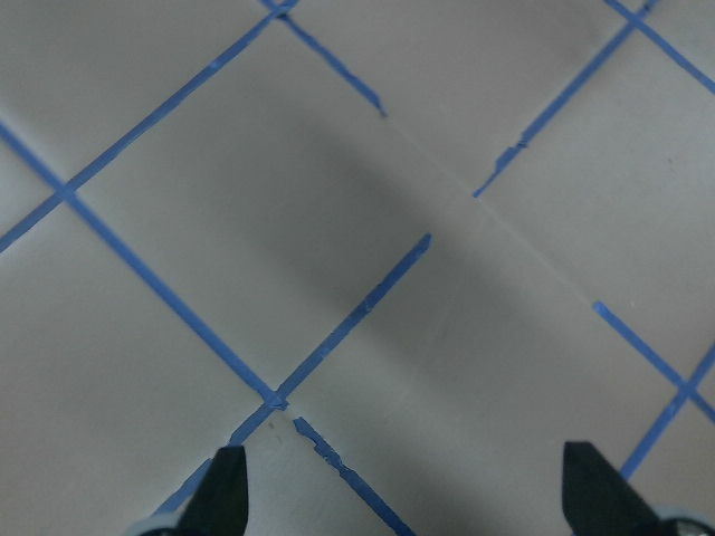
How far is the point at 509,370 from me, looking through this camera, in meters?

0.422 meters

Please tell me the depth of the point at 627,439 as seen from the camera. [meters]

0.419 meters

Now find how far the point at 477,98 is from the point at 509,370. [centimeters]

24.2 centimeters

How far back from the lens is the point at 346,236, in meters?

0.434 meters

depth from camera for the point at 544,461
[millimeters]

410 millimeters

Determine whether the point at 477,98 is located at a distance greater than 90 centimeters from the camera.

no

